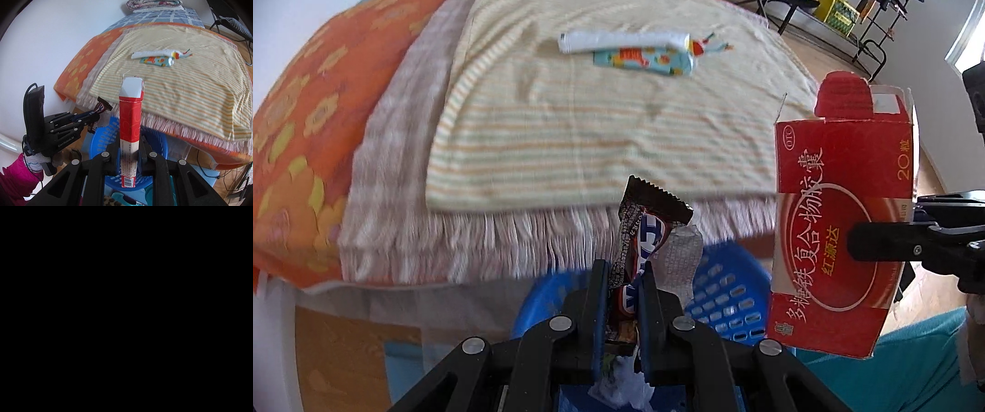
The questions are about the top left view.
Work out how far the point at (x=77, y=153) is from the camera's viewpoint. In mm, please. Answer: Close to 508 millimeters.
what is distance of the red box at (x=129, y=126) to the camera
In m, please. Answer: It's 0.081 meters away.
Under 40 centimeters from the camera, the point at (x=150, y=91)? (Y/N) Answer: Y.
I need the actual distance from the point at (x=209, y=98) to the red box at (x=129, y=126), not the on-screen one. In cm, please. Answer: Around 21.2 centimeters.
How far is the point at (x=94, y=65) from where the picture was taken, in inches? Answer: 16.3 inches or so.
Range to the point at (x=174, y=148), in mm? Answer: Maybe 415 millimeters.
